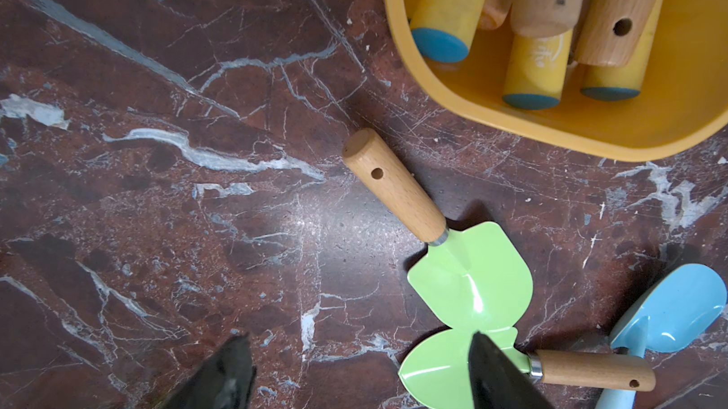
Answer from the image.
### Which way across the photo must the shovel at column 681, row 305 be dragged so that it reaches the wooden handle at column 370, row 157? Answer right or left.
left

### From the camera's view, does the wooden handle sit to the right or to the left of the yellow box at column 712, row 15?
left

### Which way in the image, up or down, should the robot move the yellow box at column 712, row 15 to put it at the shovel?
down

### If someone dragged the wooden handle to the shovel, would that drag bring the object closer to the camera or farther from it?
farther

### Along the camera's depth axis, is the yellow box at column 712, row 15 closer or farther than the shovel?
closer

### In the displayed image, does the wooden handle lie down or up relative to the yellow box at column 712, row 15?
down

